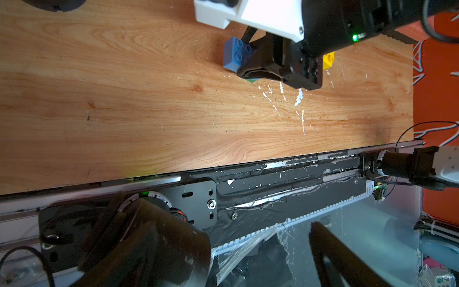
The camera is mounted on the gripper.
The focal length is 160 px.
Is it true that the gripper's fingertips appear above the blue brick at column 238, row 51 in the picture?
no
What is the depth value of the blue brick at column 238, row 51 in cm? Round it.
23 cm
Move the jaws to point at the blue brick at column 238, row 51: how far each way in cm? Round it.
right by 1 cm, up by 9 cm
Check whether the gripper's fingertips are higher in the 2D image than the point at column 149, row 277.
yes
